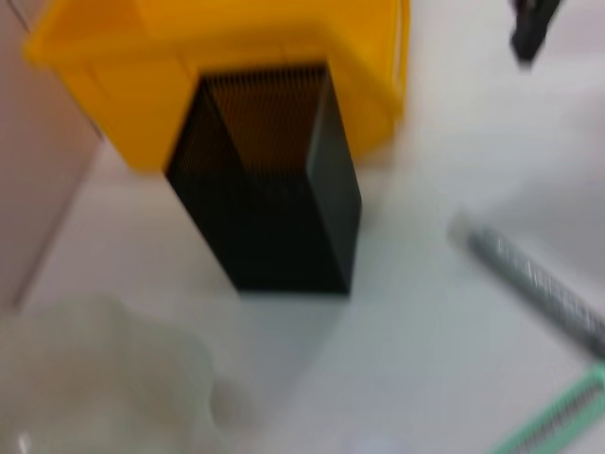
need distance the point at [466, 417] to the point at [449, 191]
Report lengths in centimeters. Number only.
13.1
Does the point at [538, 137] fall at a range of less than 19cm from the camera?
Nope.
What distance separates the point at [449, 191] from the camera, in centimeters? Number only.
33.8
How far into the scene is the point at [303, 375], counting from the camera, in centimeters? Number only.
29.6
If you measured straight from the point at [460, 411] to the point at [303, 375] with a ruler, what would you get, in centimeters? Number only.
7.8
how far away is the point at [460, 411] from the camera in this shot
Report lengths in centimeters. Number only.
26.8
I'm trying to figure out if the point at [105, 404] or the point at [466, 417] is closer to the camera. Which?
point at [466, 417]
